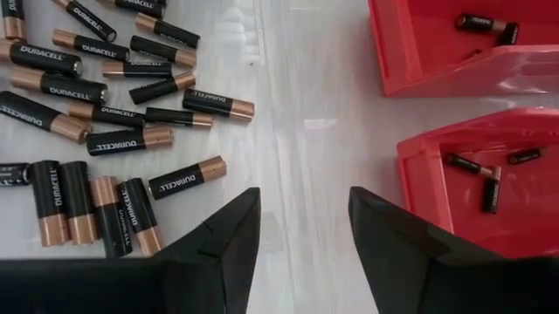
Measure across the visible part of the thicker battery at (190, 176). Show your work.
Real size ≈ 4.9 cm
Edges: (150, 190), (225, 164)
Size in pixels = √((225 - 150)² + (190 - 164)²) = 79 px
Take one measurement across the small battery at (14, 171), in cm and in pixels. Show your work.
Real size ≈ 1.3 cm
Edges: (14, 163), (14, 186)
Size in pixels = 186 - 163 = 23 px
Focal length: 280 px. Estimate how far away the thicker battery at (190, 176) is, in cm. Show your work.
Depth = focal length · real size / size in pixels = 280 · 4.9 / 79 = 17.4 cm
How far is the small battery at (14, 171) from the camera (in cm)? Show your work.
Depth = focal length · real size / size in pixels = 280 · 1.3 / 23 = 15.8 cm
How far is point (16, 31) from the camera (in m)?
0.171
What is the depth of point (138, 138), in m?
0.176
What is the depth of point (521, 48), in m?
0.147
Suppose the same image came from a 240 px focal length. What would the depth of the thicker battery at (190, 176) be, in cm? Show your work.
Depth = focal length · real size / size in pixels = 240 · 4.9 / 79 = 14.9 cm
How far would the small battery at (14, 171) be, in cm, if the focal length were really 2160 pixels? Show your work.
Depth = focal length · real size / size in pixels = 2160 · 1.3 / 23 = 122.1 cm
